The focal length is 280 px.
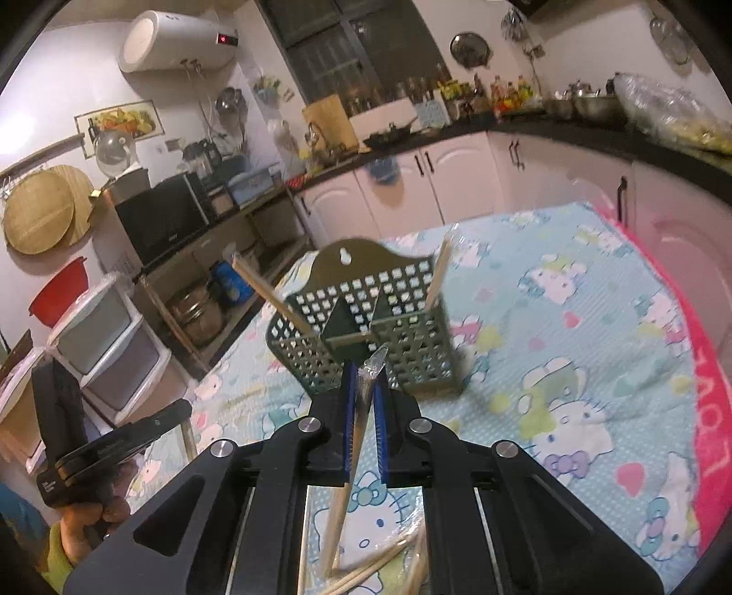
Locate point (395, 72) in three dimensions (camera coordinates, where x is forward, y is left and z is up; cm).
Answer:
(160.6, -23.9, 174.4)

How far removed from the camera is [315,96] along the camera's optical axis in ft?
6.072

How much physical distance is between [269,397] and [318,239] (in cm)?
157.6

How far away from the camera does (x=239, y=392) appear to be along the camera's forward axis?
1.314 feet

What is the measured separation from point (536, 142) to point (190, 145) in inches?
57.41

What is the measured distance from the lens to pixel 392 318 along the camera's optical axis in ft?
0.761

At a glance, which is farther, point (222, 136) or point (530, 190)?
point (222, 136)

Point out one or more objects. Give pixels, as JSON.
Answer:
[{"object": "pink towel", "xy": [705, 412]}]

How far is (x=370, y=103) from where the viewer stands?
1.766m

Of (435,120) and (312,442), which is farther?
(435,120)

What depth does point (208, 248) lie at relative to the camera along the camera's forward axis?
1.428 meters

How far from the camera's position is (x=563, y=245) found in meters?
0.383

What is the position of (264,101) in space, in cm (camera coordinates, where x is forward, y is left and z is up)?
(164.5, 75.3, 152.0)

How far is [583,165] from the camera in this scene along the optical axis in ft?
1.540

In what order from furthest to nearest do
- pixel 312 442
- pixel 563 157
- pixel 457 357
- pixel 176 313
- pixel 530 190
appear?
1. pixel 530 190
2. pixel 176 313
3. pixel 563 157
4. pixel 457 357
5. pixel 312 442

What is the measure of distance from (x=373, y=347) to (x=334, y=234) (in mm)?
1617

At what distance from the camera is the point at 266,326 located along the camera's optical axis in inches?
21.77

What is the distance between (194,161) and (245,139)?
32.86 inches
